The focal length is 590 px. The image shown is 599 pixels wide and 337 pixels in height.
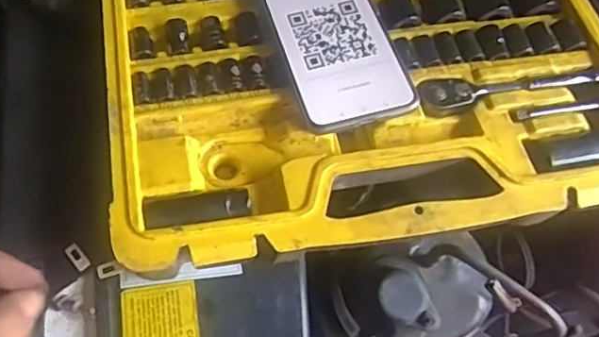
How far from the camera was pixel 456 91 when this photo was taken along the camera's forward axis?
41.2 cm

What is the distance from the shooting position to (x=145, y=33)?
1.343ft

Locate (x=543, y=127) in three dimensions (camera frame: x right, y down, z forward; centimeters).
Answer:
(15.6, -2.8, 40.3)

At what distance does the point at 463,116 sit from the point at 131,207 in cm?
22.6

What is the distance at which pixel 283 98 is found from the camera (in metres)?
0.397

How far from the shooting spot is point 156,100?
1.259ft

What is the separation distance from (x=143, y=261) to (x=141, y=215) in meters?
0.028

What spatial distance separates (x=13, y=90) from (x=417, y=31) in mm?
306

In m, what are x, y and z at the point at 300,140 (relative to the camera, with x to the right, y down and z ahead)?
(-0.002, -0.020, 0.389)

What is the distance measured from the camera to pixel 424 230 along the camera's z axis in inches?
14.27

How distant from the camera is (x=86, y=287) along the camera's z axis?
1.198 feet

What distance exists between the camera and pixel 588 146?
0.403 m

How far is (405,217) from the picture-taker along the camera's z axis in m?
0.364

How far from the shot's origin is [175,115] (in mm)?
381

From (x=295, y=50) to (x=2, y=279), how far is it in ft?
0.755

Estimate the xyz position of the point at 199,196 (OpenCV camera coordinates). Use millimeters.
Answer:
(-63, 17, 357)
